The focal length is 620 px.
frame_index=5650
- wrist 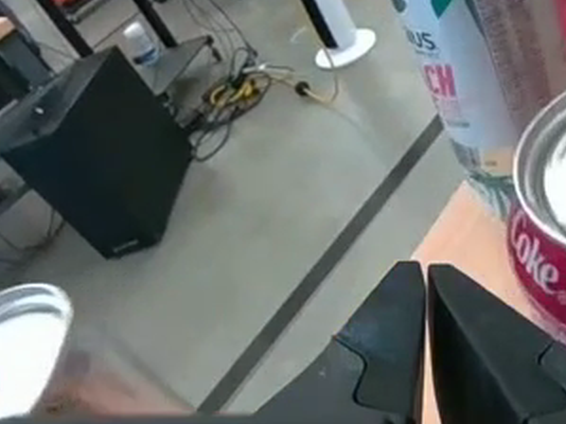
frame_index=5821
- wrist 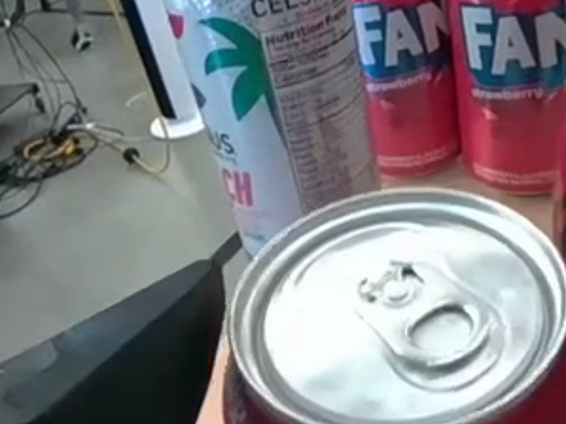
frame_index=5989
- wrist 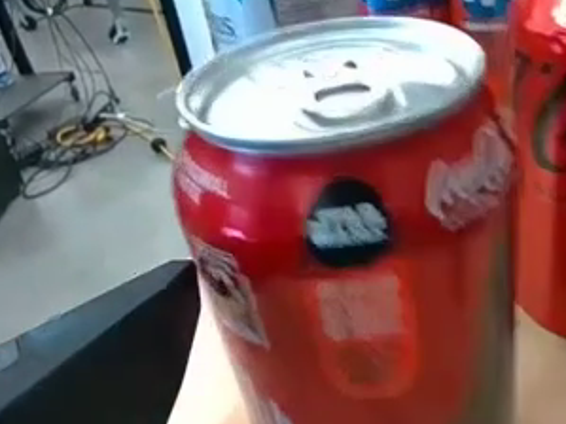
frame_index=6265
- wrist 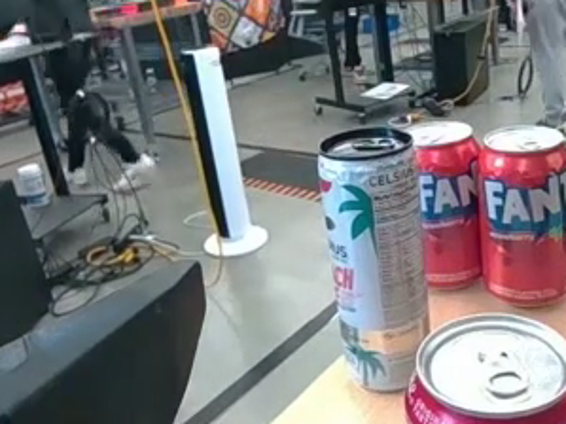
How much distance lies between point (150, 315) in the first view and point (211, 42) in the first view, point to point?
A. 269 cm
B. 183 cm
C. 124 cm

B

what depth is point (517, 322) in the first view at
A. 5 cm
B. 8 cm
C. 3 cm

B

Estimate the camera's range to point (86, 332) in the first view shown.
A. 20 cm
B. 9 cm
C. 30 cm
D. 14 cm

D

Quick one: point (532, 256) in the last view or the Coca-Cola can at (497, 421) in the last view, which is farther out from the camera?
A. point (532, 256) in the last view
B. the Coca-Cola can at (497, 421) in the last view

A

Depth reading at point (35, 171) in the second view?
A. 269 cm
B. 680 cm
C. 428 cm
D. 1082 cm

A

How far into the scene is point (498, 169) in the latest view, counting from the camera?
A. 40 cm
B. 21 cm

A

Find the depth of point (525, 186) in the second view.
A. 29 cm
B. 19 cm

A

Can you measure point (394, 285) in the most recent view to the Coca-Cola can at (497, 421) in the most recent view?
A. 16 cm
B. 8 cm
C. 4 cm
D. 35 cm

A

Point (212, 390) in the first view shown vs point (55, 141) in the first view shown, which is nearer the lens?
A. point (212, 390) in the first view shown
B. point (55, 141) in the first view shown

A

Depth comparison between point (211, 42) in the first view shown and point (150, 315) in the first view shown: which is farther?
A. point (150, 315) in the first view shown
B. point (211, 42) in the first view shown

B

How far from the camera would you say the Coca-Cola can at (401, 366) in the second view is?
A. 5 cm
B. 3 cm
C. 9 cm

C

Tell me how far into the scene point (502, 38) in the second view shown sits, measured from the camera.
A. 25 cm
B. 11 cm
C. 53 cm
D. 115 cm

A

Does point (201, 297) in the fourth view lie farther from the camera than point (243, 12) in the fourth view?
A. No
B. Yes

A

